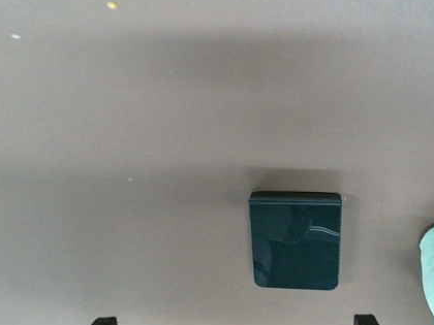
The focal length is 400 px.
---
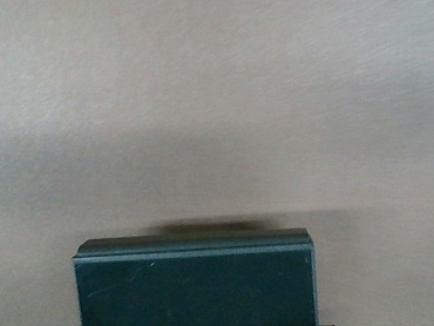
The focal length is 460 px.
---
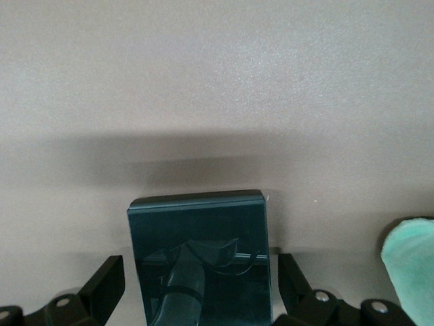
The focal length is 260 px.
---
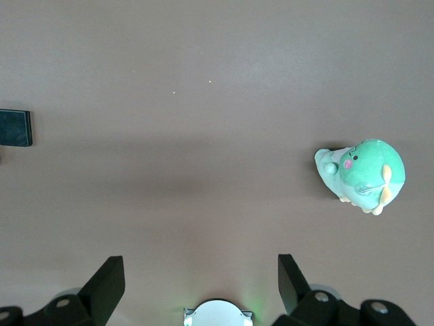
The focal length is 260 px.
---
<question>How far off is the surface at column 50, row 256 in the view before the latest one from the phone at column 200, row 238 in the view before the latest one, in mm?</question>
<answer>The 3D distance between the phone at column 200, row 238 in the view before the latest one and the surface at column 50, row 256 in the view before the latest one comes to 97 millimetres.</answer>
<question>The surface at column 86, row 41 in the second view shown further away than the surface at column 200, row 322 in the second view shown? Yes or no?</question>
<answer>yes</answer>
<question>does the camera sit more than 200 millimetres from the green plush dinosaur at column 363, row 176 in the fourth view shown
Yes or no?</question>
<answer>yes</answer>
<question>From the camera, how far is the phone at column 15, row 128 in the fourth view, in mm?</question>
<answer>Relative to the camera, the phone at column 15, row 128 in the fourth view sits at a depth of 599 millimetres.</answer>
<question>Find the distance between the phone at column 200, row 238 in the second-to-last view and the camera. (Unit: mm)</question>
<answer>From the lens, the phone at column 200, row 238 in the second-to-last view is about 132 millimetres away.</answer>
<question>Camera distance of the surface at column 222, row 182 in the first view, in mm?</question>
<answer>The camera sees the surface at column 222, row 182 in the first view at a depth of 323 millimetres.</answer>
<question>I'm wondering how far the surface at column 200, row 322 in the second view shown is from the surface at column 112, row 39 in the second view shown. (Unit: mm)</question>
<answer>Measured in 3D, the distance from the surface at column 112, row 39 in the second view shown to the surface at column 200, row 322 in the second view shown is 102 millimetres.</answer>
